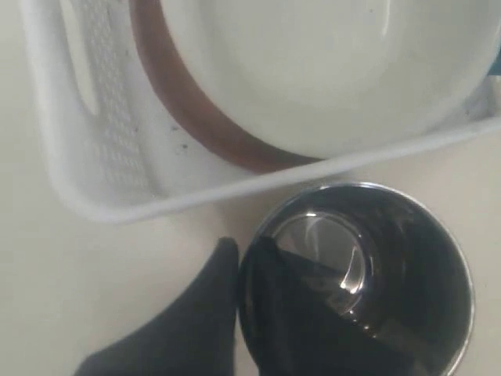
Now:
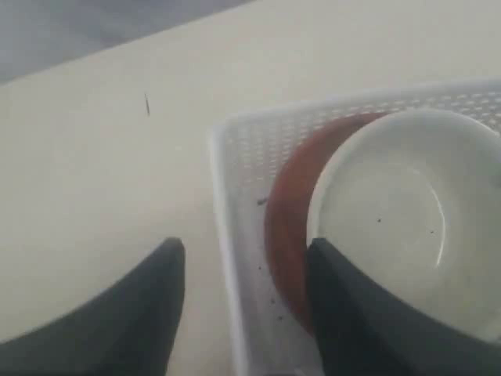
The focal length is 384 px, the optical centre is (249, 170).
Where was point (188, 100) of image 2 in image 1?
out of view
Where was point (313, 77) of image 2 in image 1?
out of view
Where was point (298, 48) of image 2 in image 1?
out of view
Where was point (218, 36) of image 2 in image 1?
out of view
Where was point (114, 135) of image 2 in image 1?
out of view
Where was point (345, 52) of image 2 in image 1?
out of view
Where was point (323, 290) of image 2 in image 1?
on the gripper
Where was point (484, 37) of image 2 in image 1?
out of view
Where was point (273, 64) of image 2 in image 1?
out of view
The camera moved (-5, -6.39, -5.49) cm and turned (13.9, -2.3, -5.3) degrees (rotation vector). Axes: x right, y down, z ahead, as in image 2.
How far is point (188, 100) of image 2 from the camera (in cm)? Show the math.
Match in image 1: out of view, so can't triangulate
Depth ≈ 32.4 cm
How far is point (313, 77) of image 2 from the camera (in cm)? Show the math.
Match in image 1: out of view, so can't triangulate
Depth ≈ 33.6 cm
